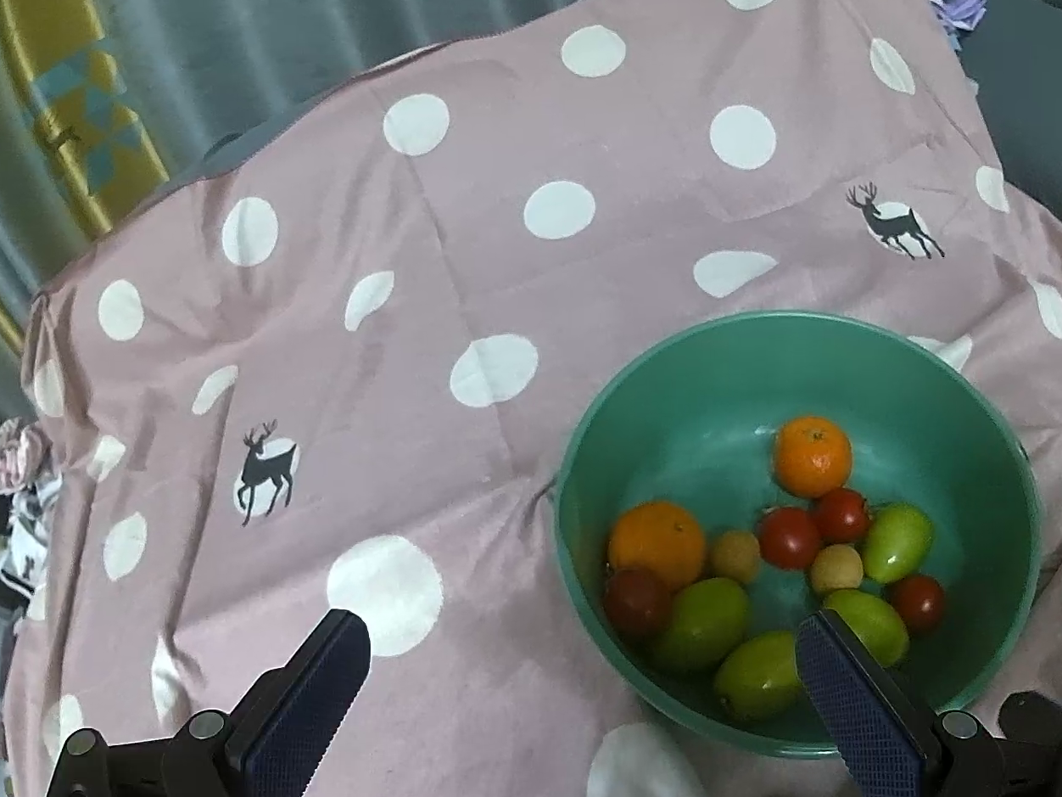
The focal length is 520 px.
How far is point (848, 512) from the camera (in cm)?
23.0
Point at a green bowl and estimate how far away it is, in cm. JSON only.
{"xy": [685, 424], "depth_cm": 27.4}
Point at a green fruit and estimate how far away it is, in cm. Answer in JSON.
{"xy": [757, 681], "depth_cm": 19.0}
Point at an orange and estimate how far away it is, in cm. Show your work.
Position in the image: (657, 536)
Edge pixels: (614, 524), (704, 560)
Size in the image = sqrt((704 - 614)^2 + (560 - 524)^2) = 97 px
Actual size ≈ 4.4 cm
Depth = focal length * actual size / size in the image = 520 * 4.4 / 97 = 23.6 cm
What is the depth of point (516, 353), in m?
0.372
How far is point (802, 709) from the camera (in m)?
0.195
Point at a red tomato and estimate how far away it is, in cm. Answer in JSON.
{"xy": [790, 540], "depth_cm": 23.2}
